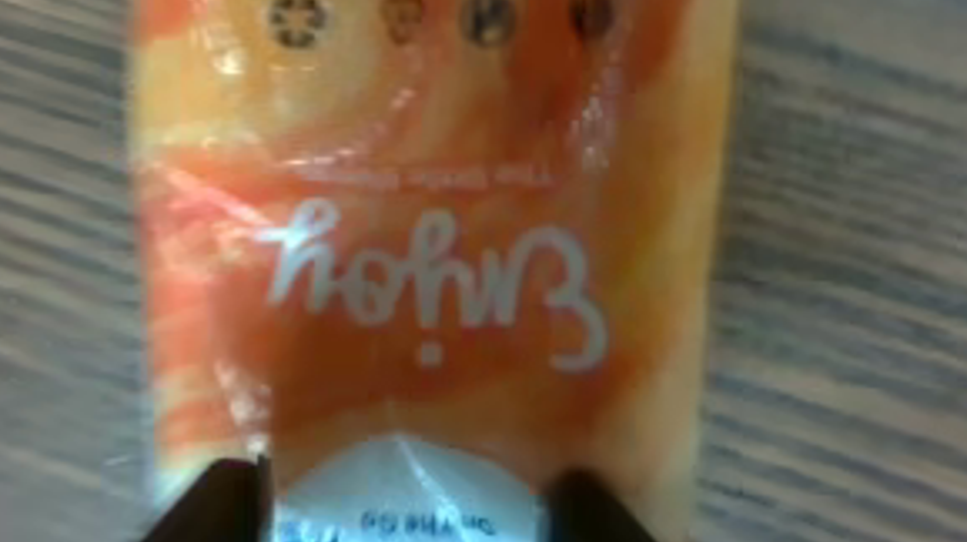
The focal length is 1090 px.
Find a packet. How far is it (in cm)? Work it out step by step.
Position in the image: (433, 48)
Edges: (141, 246), (704, 298)
Apparent size = √((704 − 141)² + (298 − 246)²) = 565 px
Physical size ≈ 5.0 cm
Depth = focal length × physical size / apparent size = 1090 × 5.0 / 565 = 9.6 cm
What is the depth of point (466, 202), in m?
0.09
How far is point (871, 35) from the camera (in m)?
0.11
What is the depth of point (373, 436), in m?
0.09
